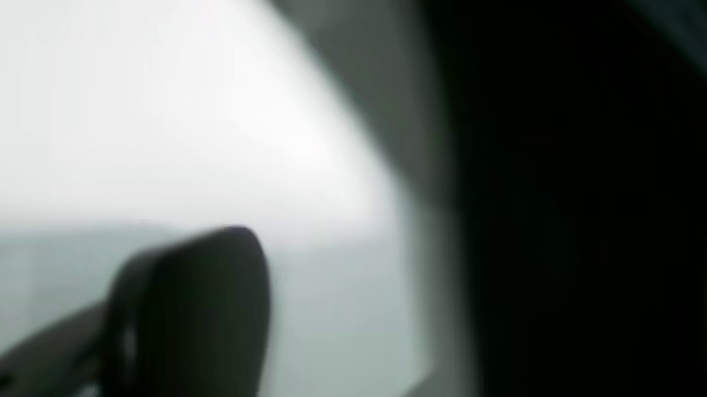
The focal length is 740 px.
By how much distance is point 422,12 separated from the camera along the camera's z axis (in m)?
0.13

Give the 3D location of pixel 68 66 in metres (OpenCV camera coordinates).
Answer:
(-0.043, -0.020, 0.129)

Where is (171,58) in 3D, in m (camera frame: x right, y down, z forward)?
(-0.029, -0.023, 0.134)

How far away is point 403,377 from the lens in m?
0.14

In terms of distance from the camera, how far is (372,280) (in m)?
0.14

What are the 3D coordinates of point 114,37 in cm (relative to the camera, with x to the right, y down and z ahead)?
(-3.7, -2.5, 13.2)

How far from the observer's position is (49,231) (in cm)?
12.4

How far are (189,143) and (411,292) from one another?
0.153 feet

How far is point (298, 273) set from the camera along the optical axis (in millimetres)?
137

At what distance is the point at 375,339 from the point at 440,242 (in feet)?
0.08

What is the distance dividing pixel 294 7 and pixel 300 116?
0.02m

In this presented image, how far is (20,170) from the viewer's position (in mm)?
124

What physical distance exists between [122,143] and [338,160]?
0.118ft

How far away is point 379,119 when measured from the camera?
140 millimetres

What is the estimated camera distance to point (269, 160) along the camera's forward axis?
0.451 ft

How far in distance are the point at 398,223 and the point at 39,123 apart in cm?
5.9

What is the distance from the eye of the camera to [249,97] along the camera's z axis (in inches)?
5.42
